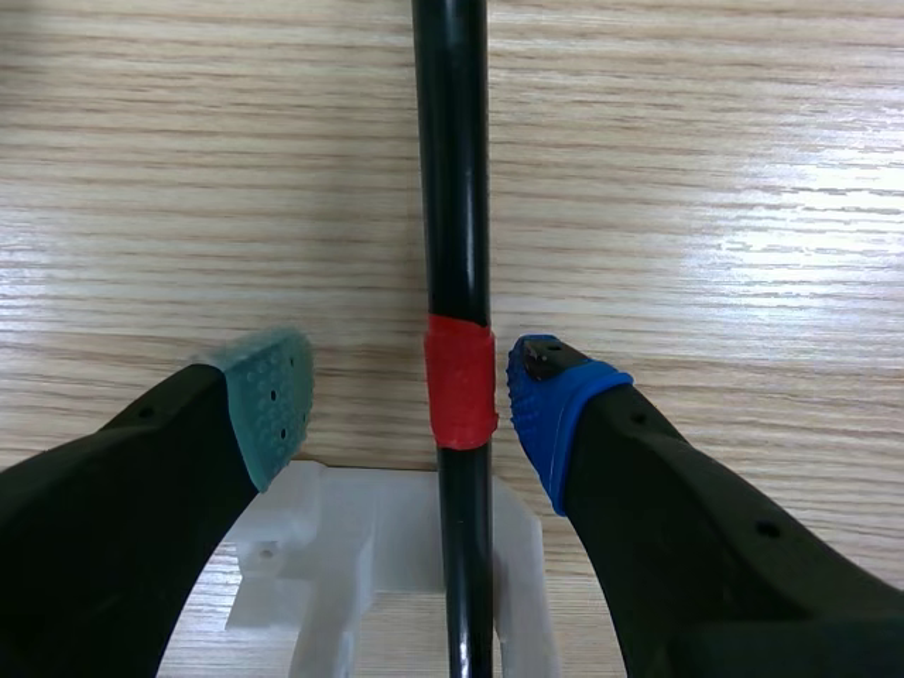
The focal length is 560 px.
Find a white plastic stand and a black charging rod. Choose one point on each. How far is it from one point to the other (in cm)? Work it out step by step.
White plastic stand: at (376, 564), depth ~ 14.4 cm
Black charging rod: at (452, 182), depth ~ 7.7 cm
Difference across the image ~ 8.4 cm
Depth difference = 14.4 - 7.7 = 6.7 cm
Distance = sqrt(difference across the image**2 + depth difference**2) = sqrt(8.4**2 + 6.7**2) = 10.7 cm
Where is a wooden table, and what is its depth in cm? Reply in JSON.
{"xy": [736, 157], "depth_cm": 11.9}
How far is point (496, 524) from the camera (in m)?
0.149
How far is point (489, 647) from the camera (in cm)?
12.6
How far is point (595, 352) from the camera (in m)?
0.143
